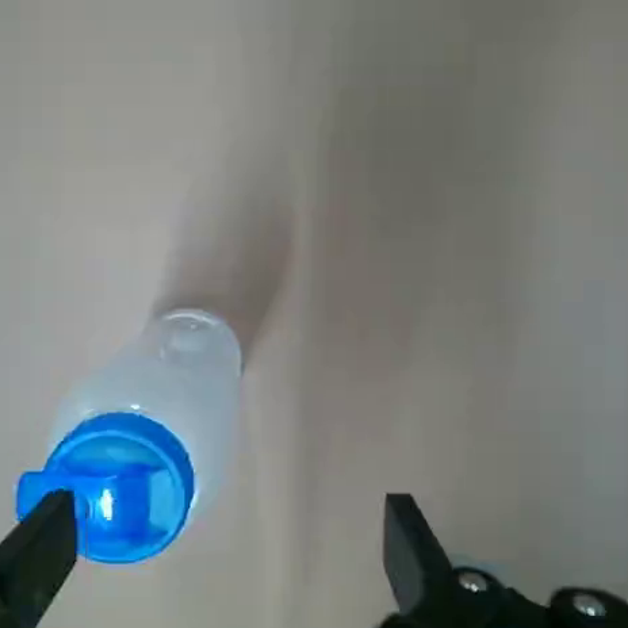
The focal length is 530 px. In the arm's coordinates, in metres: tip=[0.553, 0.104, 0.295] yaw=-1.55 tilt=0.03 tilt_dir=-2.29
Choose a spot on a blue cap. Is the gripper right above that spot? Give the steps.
Blue cap: at (125, 466)
Where the gripper would land: (248, 340)
Error right in the picture ≈ -0.045 m
Error up in the picture ≈ -0.011 m
Picture right, in the arm's axes = (cos(yaw), sin(yaw)) = (cos(-1.55), sin(-1.55)) = (0.021, -1.000)
Picture up, in the arm's axes = (-sin(yaw), cos(yaw)) = (1.000, 0.021)
Move = error right × picture right + error up × picture up = -0.045 × (0.021, -1.000) + (-0.011) × (1.000, 0.021) = (-0.012, 0.045) m
New position = tip + move = (0.553, 0.104) + (-0.012, 0.045) = (0.541, 0.149) m
Distance to move = √((-0.012)² + 0.045²) = 0.047 m
Lined up (within 0.02 m)? 0.047 ≥ 0.02, so no
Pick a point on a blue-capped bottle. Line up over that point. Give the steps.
Blue-capped bottle: at (145, 428)
Where the gripper would land: (248, 340)
Error right in the picture ≈ -0.040 m
Error up in the picture ≈ 0.000 m
Picture right, in the arm's axes = (cos(yaw), sin(yaw)) = (cos(-1.55), sin(-1.55)) = (0.021, -1.000)
Picture up, in the arm's axes = (-sin(yaw), cos(yaw)) = (1.000, 0.021)
Move = error right × picture right + error up × picture up = -0.040 × (0.021, -1.000) + 0.000 × (1.000, 0.021) = (-0.001, 0.040) m
New position = tip + move = (0.553, 0.104) + (-0.001, 0.040) = (0.552, 0.144) m
Distance to move = √((-0.001)² + 0.040²) = 0.040 m
Lined up before the move (within 0.02 m)? 0.040 ≥ 0.02, so no
